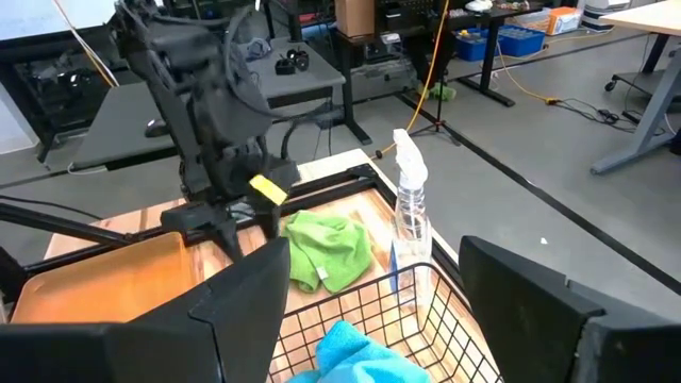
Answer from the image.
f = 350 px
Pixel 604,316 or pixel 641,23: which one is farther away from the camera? pixel 641,23
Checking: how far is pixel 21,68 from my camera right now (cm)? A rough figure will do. 286
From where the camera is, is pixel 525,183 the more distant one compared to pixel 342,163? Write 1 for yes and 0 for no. 1
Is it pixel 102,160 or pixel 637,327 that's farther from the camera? pixel 102,160
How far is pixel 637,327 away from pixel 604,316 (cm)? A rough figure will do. 1
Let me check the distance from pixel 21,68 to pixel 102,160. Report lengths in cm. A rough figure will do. 293
